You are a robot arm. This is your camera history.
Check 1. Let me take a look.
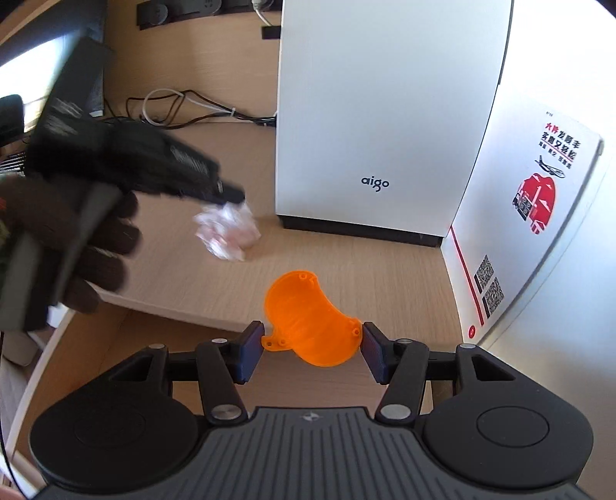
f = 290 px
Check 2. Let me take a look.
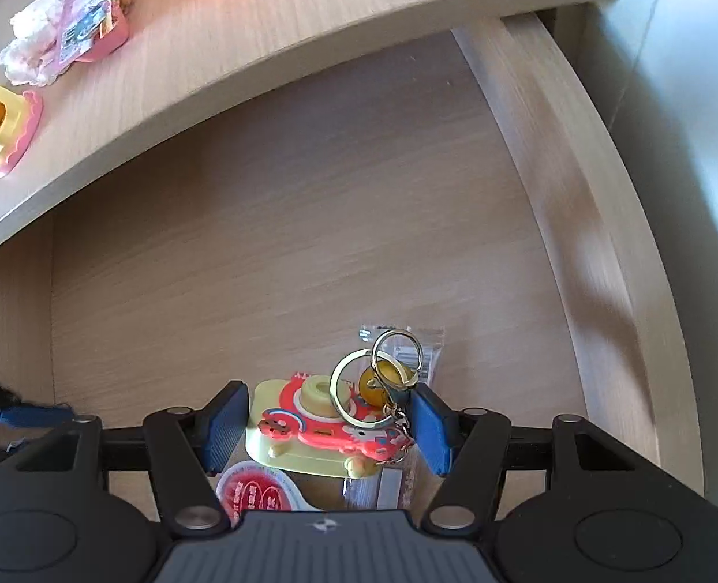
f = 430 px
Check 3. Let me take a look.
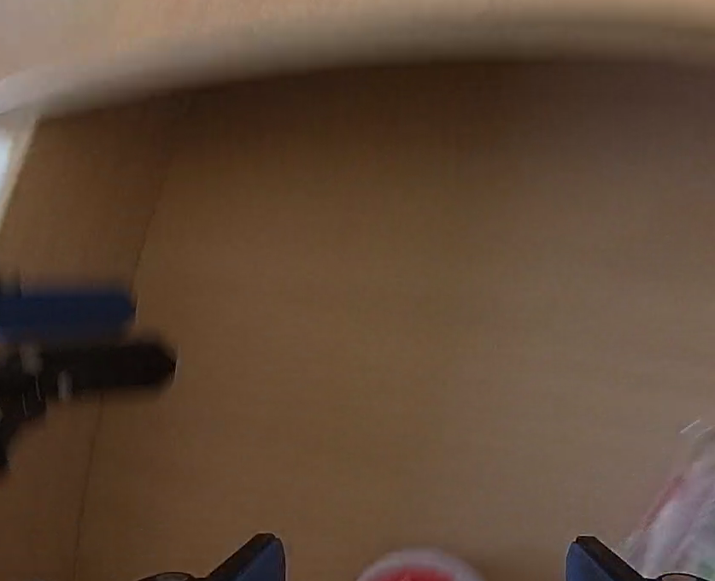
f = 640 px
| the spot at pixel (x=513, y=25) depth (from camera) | 17.2cm. |
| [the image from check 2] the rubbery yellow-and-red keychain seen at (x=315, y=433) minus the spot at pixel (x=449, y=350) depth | -11.8cm. |
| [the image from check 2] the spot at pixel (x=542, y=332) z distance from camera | 21.3cm. |
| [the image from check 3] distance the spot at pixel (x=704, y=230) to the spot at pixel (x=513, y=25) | 13.1cm. |
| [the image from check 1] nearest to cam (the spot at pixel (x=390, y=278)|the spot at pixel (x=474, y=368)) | The spot at pixel (x=474, y=368). |
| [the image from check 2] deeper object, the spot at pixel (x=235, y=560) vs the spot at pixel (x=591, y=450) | The spot at pixel (x=591, y=450). |
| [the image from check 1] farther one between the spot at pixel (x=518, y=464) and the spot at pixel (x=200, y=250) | The spot at pixel (x=200, y=250). |
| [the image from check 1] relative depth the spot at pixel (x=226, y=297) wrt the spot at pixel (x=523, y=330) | 7.6cm. |
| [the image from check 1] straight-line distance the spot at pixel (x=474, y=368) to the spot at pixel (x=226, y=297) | 22.1cm. |
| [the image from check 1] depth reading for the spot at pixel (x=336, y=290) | 26.4cm. |
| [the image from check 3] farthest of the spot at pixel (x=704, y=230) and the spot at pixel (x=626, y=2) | The spot at pixel (x=704, y=230). |
